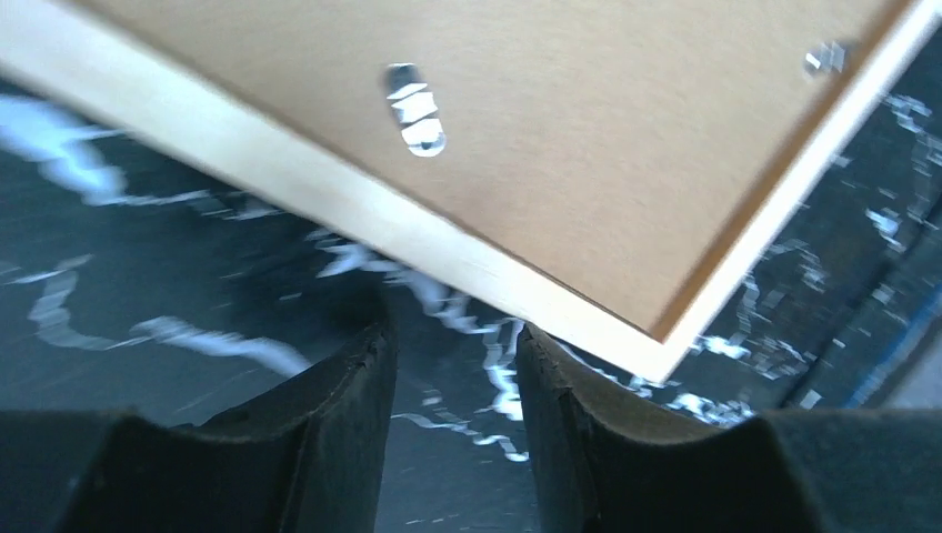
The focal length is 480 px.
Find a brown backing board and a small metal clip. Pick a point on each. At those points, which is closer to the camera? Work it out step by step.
Brown backing board: at (625, 106), depth ≈ 14.2 cm
Small metal clip: at (410, 94), depth ≈ 11.8 cm
Depths: 11.8 < 14.2
Closer to the camera: small metal clip
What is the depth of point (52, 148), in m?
0.099
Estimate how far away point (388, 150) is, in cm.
12.1
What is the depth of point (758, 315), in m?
0.236
